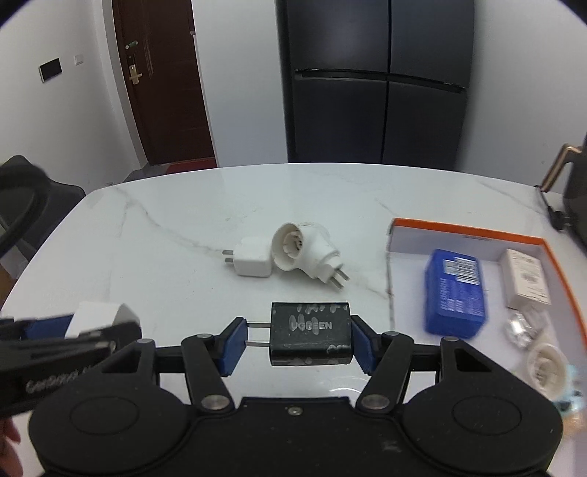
### which of the brown door at (161, 73) and the orange-rimmed box at (466, 229) does the camera see from farther away
(A) the orange-rimmed box (B) the brown door
B

### For point (316, 113) and the black charger at (310, 332), which is farther from the camera?
(A) the black charger at (310, 332) (B) point (316, 113)
B

### What is the depth value of the tall dark fridge at (374, 80)?
(A) 0.958 metres (B) 0.682 metres
A

### what is distance of point (185, 90) to the camera
(A) 0.829 metres (B) 1.710 metres (C) 3.528 metres (D) 7.280 metres
B

